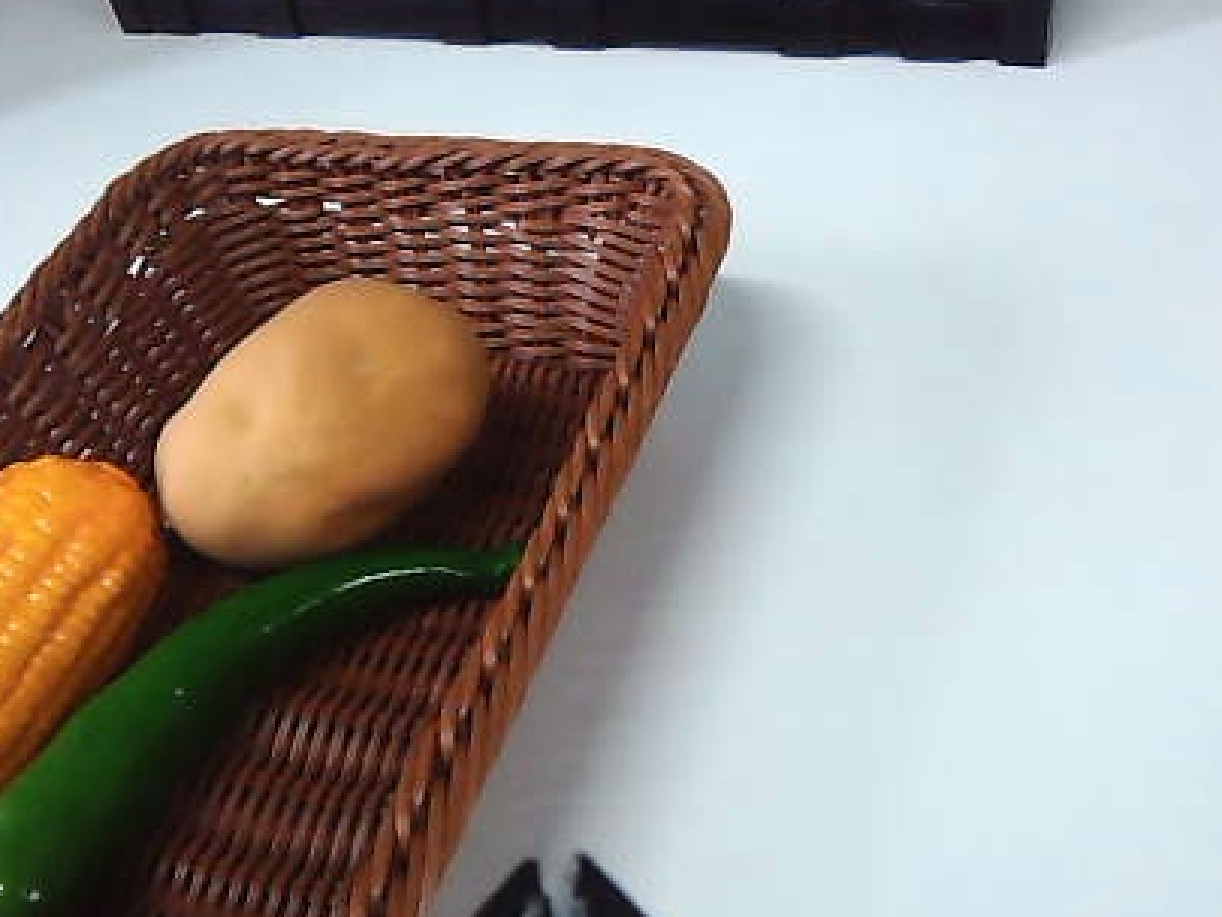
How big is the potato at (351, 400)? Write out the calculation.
Real span ≈ 8.8 cm
Edge pixels: (201, 551), (446, 306)
Span in the image = √((446 - 201)² + (551 - 306)²) = 346 px
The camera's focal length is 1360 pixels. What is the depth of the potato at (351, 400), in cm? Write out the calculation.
Distance = focal length · real span / span in the image = 1360 · 8.8 / 346 = 34.6 cm
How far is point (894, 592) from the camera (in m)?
0.355
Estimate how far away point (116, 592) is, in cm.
33.9
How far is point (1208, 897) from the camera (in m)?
0.289
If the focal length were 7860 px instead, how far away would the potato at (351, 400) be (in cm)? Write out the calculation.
Distance = focal length · real span / span in the image = 7860 · 8.8 / 346 = 199.9 cm
